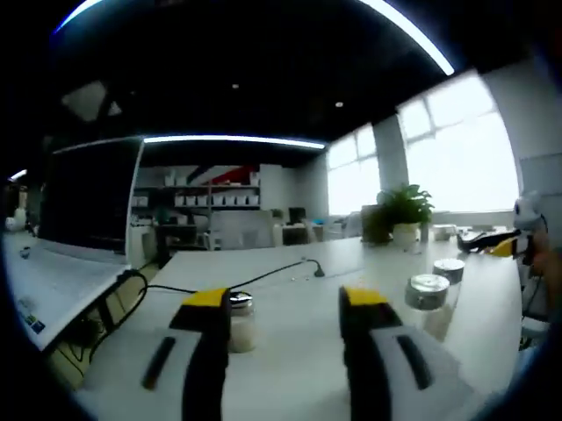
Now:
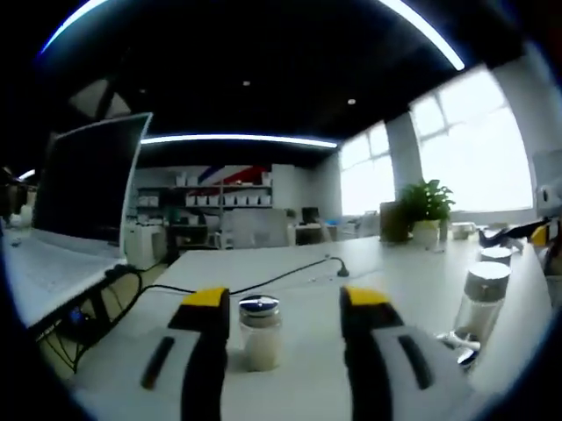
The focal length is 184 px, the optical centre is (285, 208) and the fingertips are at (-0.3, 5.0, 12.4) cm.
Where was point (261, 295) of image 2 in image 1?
[239, 292]
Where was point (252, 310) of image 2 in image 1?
[233, 303]
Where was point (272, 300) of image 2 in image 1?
[247, 297]
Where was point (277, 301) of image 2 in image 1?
[252, 296]
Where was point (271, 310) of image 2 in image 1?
[247, 303]
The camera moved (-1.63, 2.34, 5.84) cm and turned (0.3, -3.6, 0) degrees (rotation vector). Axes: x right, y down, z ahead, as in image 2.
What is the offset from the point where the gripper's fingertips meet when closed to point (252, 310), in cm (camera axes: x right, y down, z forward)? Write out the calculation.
Match in image 1: (233, 303)
Lens distortion: too large to triangulate
Estimated depth ≈ 16.2 cm
Right of the camera ≈ -3.3 cm
Down from the camera ≈ 10.4 cm
Offset = (right, down, depth) − fingertips = (-3.3, 10.4, 16.2) − (-0.3, 5.0, 12.4) = (-3.0, 5.4, 3.8) cm
Between the fingers? no
